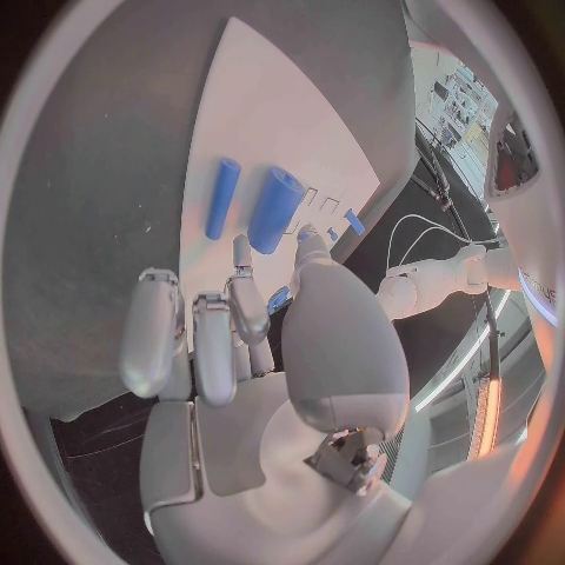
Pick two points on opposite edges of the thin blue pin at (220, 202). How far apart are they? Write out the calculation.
Physical size ≈ 4.9 cm
Endpoints: (210, 238), (232, 161)
Size in pixels = √((232 - 210)² + (238 - 161)²) = 80 px
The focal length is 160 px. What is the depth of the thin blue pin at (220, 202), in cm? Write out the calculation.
Distance from the camera = focal length × physical size / size in pixels = 160 × 4.9 / 80 = 9.8 cm
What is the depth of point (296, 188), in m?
0.12
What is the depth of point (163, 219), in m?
0.10
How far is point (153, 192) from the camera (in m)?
0.08
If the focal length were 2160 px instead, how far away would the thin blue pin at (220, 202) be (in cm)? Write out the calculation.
Distance from the camera = focal length × physical size / size in pixels = 2160 × 4.9 / 80 = 132.3 cm
